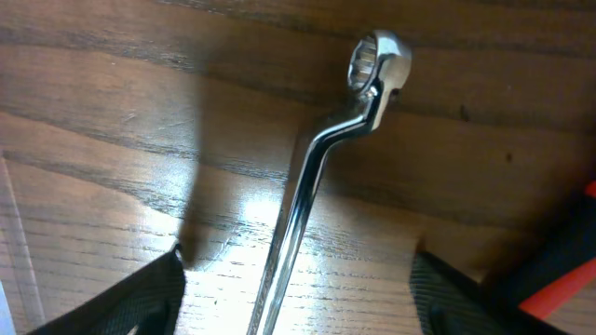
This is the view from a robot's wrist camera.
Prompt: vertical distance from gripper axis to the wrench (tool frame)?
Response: 66 millimetres up

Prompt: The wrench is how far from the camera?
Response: 65 millimetres

